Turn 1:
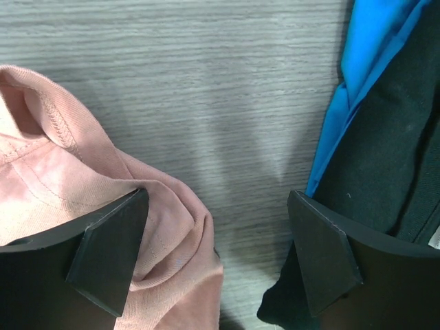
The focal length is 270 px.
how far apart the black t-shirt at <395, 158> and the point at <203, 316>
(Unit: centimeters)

13.4 centimeters

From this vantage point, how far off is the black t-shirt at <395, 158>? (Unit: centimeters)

13.4 centimeters

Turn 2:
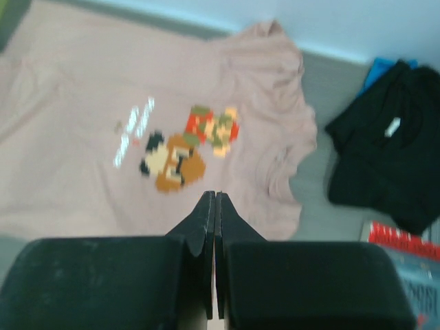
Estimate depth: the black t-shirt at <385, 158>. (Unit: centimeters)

44.1 centimeters

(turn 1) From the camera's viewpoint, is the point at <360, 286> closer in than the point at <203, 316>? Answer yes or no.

Yes

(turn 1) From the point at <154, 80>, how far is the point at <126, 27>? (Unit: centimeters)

3.2 centimeters

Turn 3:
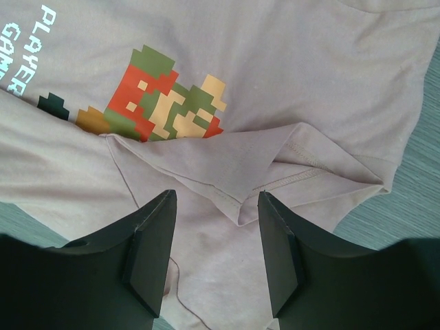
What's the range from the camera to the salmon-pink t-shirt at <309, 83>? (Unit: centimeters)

21.3 centimeters

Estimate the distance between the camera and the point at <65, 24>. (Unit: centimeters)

21.7 centimeters

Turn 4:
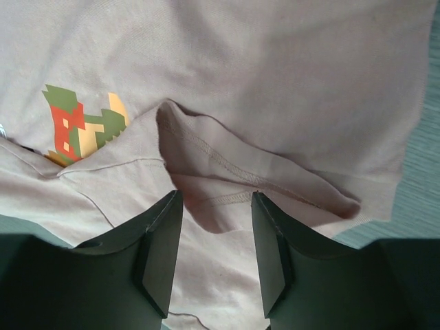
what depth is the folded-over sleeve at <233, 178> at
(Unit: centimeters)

16.8 centimeters

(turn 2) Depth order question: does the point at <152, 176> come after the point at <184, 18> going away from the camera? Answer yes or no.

No

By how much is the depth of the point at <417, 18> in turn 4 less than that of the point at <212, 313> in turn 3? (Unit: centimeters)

14.3 centimeters

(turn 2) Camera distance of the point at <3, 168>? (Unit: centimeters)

46.0 centimeters

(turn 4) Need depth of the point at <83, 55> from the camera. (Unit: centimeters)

17.5 centimeters

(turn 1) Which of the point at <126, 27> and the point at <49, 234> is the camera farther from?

The point at <126, 27>

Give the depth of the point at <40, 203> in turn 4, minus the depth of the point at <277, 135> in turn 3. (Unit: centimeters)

5.8 centimeters

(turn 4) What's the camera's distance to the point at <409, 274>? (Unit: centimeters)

3.2 centimeters

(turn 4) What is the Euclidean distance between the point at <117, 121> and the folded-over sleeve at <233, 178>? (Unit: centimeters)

9.4 centimeters

